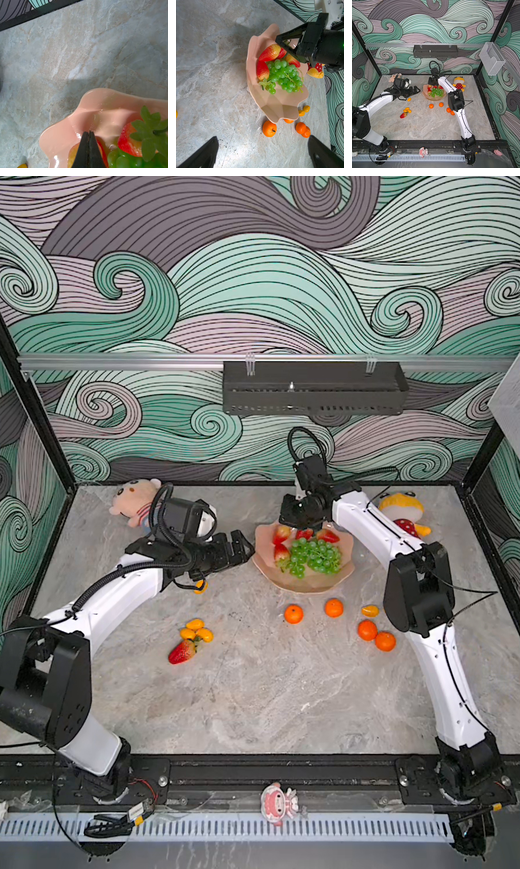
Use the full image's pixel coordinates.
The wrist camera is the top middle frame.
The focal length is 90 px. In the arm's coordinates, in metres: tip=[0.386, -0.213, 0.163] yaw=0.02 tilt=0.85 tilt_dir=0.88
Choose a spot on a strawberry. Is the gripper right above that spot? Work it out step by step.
Strawberry: at (269, 52)
Where the gripper would land: (222, 118)
Gap right in the image ≈ 0.090 m
Gap up in the image ≈ 0.150 m
Image right, in the arm's axes = (cos(yaw), sin(yaw)) = (cos(0.02), sin(0.02)) = (1.000, 0.020)
Image up, in the arm's axes = (-sin(yaw), cos(yaw)) = (-0.020, 1.000)
Move = gap right · image right + gap up · image up = 0.090 · (1.000, 0.020) + 0.150 · (-0.020, 1.000) = (0.087, 0.152) m
Target = tip + move = (0.386, -0.213) + (0.087, 0.152) = (0.473, -0.061) m
Distance to move = √(0.087² + 0.152²) = 0.175 m
Lined up (within 0.02 m)? 0.175 ≥ 0.02, so no
